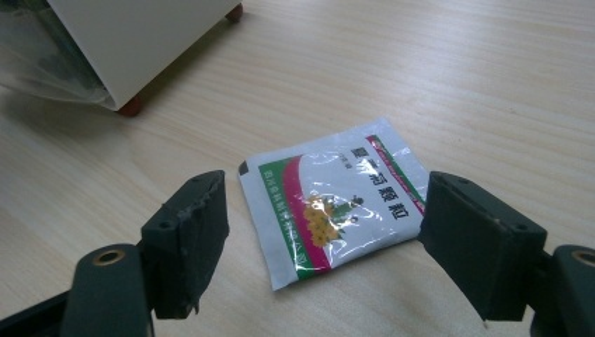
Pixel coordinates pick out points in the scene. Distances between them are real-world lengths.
[request] Measure how far the spot at (445, 150) and the spot at (132, 225) are from each other. A rough figure will do.
[reply] 0.16 m.
[request] Assess if the spot at (288, 232) is at a larger distance from the camera than the spot at (194, 128).
[reply] No.
[request] camera to the spot at (359, 52) distance pls
A rough figure will do.
[reply] 0.22 m.
[request] Depth to the spot at (132, 225), please. A rough figure will do.
[reply] 0.14 m.
[request] Of the spot at (445, 150) and the spot at (187, 256), which sits deeper in the scene?
[reply] The spot at (445, 150).
[request] How far from the spot at (288, 232) is the spot at (187, 256)? A rough figure will do.
[reply] 0.06 m.
